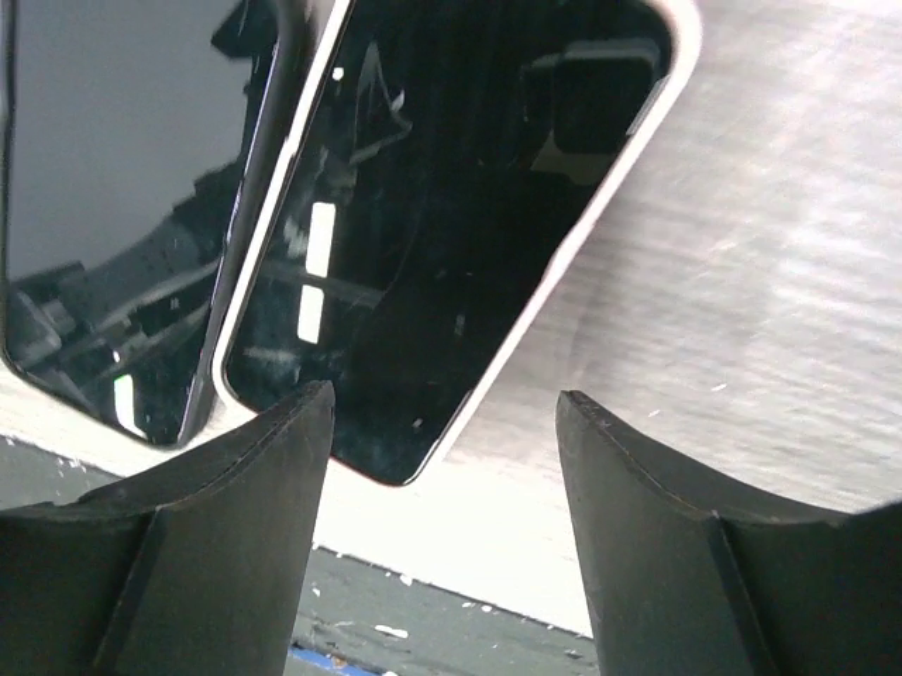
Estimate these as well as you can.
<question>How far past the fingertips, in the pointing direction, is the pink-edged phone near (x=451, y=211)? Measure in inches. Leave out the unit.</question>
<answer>1.1</answer>
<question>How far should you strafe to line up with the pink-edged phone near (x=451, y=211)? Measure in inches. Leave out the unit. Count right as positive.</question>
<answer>0.1</answer>
